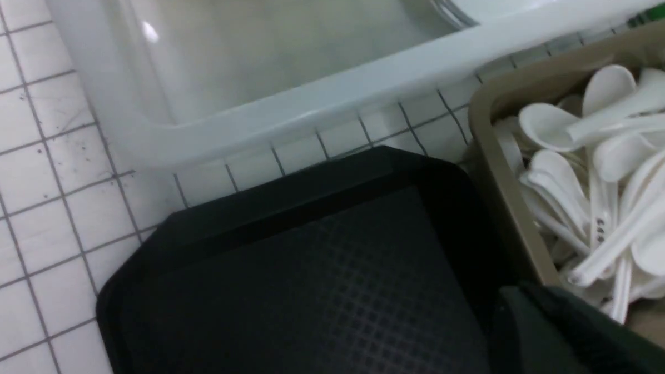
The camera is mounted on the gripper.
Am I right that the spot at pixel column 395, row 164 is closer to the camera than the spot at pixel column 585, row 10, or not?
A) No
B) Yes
A) No
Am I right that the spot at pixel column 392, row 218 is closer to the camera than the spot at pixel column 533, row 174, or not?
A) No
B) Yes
A) No
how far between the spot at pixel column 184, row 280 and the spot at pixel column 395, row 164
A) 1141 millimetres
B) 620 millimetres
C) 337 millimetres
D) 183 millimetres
D) 183 millimetres
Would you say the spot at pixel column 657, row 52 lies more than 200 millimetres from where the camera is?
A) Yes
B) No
A) Yes
